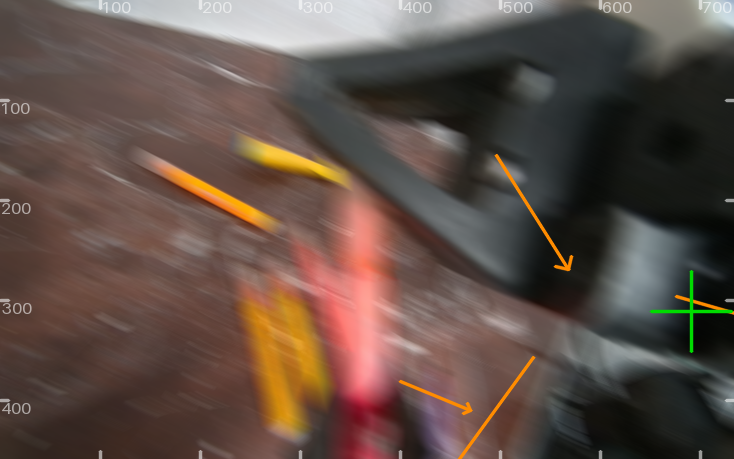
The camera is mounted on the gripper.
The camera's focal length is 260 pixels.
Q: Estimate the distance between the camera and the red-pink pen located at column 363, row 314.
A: About 0.071 m
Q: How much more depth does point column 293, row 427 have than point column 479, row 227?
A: About 0.136 m
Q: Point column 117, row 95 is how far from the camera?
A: About 0.295 m
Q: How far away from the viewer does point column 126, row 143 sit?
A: About 0.270 m
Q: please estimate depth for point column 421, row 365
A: About 0.287 m
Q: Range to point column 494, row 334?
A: About 0.365 m
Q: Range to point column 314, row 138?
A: About 0.073 m
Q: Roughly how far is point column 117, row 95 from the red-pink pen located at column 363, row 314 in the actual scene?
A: About 0.397 m
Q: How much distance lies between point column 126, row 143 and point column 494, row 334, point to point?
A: About 0.497 m
